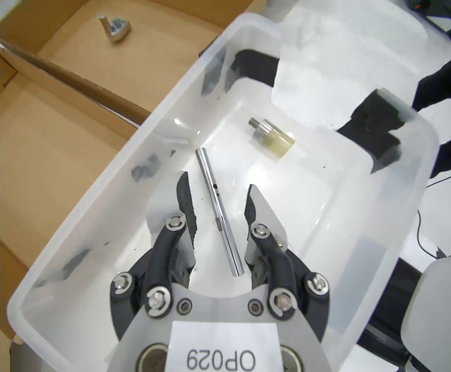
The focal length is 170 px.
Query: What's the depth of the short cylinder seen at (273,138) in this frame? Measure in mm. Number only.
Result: 202
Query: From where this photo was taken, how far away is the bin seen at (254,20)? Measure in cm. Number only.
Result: 14.0
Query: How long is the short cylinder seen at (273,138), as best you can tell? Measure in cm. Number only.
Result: 6.0
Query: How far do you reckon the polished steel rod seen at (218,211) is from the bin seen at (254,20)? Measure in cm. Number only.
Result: 18.7
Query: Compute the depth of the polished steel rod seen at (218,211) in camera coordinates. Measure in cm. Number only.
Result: 19.7
